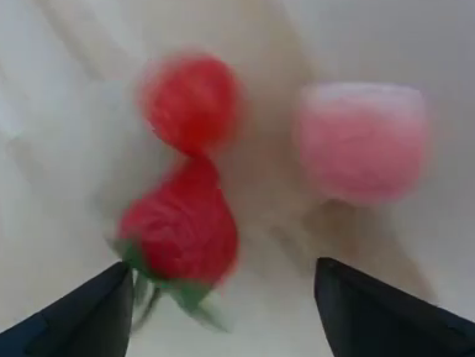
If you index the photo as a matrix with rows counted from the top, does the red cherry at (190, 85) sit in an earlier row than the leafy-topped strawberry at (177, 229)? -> Yes
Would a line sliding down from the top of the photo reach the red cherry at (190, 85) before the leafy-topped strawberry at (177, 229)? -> Yes
